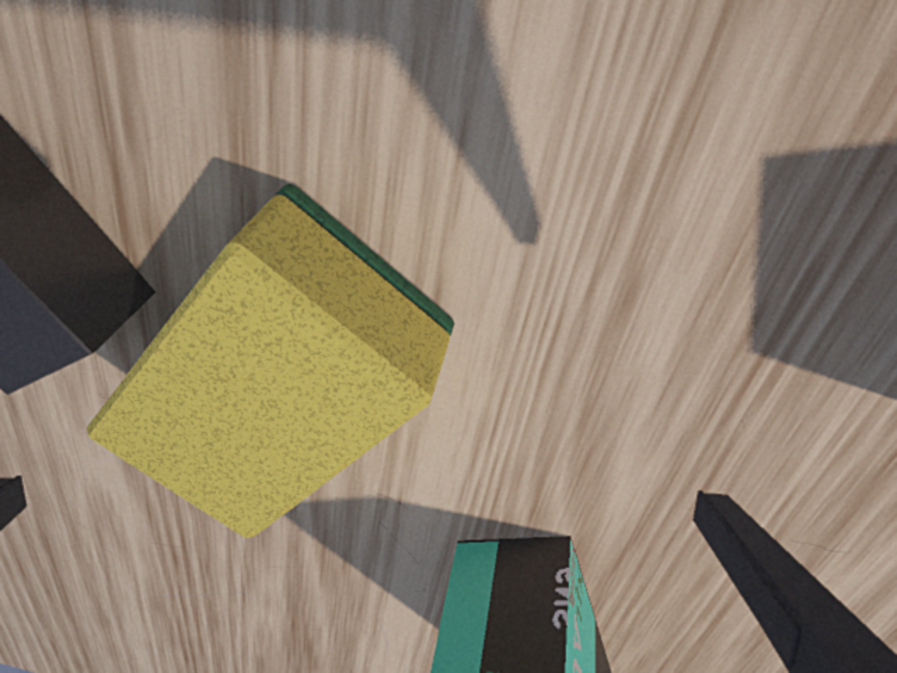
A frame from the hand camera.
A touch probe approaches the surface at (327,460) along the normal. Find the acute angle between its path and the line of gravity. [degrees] About 0°
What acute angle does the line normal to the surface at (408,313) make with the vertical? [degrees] About 89°
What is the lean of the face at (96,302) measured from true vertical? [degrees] About 0°
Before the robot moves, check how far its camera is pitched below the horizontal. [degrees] About 53°
